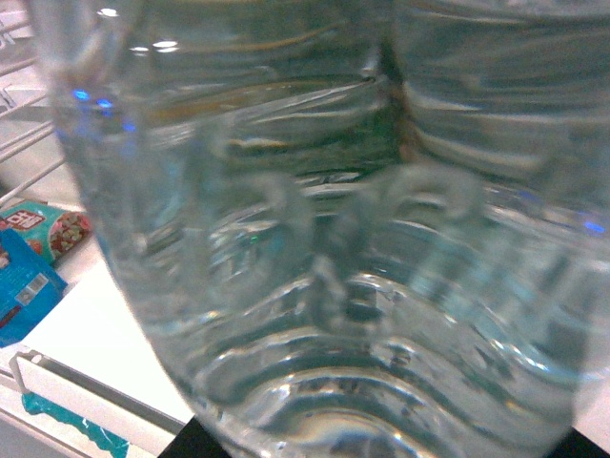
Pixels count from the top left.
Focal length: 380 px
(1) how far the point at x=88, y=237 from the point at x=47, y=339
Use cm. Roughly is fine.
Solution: Somewhere around 50 centimetres.
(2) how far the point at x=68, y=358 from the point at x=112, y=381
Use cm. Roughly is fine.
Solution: Somewhere around 5 centimetres.
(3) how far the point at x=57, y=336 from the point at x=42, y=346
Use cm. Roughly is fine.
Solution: Somewhere around 1 centimetre.
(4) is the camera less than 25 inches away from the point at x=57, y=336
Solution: Yep
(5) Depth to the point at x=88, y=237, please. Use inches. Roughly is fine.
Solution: 28 inches from the camera.
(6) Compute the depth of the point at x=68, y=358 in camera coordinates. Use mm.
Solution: Approximately 265 millimetres.
